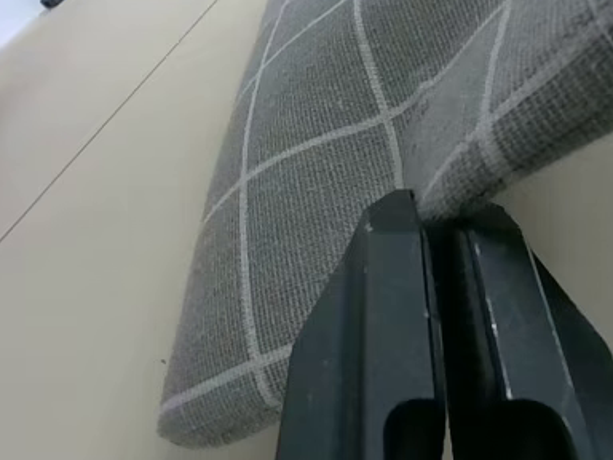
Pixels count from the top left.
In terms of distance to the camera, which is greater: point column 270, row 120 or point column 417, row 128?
point column 270, row 120
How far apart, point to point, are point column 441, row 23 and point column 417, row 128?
3 cm
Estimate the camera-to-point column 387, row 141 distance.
13 cm
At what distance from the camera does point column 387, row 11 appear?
15 cm
